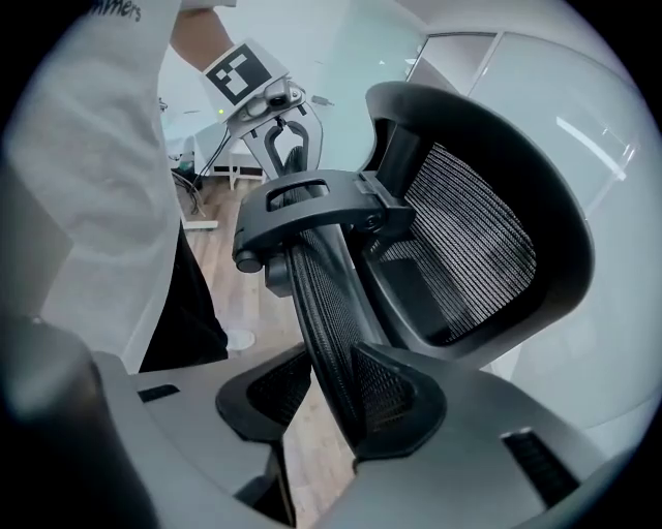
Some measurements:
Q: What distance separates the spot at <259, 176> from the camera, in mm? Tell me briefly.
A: The spot at <259, 176> has a depth from the camera of 1545 mm.
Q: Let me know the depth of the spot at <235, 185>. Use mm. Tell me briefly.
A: The range from the camera to the spot at <235, 185> is 1397 mm.
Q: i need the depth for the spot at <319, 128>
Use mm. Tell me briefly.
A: The spot at <319, 128> sits 168 mm from the camera.
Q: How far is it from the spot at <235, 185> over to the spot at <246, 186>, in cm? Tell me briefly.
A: The Euclidean distance from the spot at <235, 185> to the spot at <246, 186> measures 12.4 cm.
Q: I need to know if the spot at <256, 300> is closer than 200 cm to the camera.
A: yes
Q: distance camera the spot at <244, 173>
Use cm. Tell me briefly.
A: Seen from the camera, the spot at <244, 173> lies at a depth of 151.7 cm.
